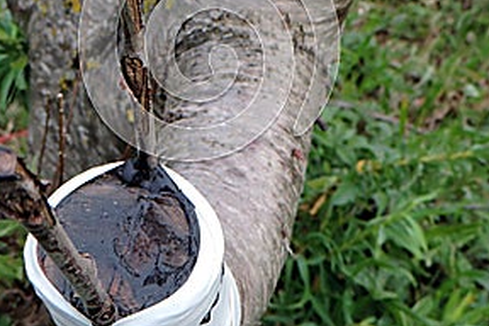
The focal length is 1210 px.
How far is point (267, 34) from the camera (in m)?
0.490
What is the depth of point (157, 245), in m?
0.373
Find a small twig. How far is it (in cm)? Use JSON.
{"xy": [128, 12], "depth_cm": 34.2}
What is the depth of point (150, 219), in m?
0.379
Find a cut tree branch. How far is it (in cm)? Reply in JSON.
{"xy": [44, 228], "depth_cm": 30.1}
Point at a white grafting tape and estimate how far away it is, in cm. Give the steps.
Location: (162, 325)
Opposite edges: (36, 291), (238, 325)
Apparent size = √((238 - 36)² + (325 - 291)²) = 205 px
Physical size ≈ 6.2 cm
Distance = focal length · physical size / apparent size = 1210 · 6.2 / 205 = 36.6 cm
